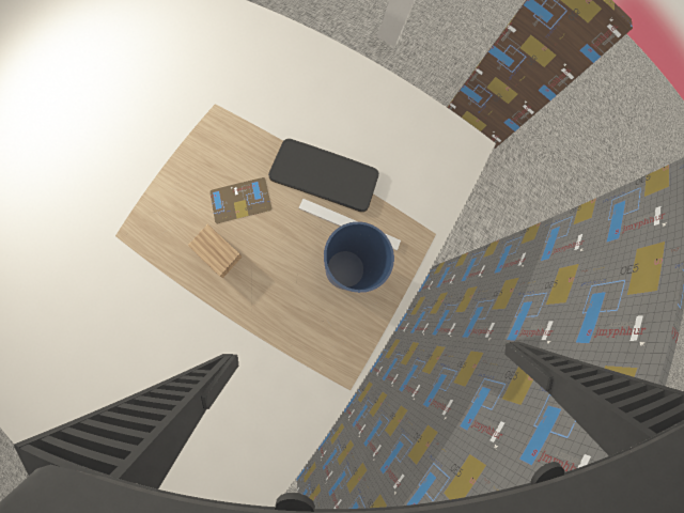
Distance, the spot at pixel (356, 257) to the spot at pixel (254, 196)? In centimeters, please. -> 17
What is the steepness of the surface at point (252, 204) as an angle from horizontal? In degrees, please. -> 0
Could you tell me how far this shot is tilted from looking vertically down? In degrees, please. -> 13
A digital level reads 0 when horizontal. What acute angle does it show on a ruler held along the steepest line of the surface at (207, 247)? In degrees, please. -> 0
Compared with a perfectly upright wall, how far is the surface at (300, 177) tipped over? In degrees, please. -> 90
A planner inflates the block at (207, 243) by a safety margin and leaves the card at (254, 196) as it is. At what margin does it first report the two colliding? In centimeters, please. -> 1
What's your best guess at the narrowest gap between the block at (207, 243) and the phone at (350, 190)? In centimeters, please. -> 11
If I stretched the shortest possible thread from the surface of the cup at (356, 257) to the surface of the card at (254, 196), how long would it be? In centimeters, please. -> 11
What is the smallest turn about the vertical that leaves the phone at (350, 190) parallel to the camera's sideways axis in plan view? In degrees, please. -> 18
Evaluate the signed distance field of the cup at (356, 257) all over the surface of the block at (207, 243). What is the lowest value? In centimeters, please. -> 12
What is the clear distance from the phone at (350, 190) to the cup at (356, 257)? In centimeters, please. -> 6
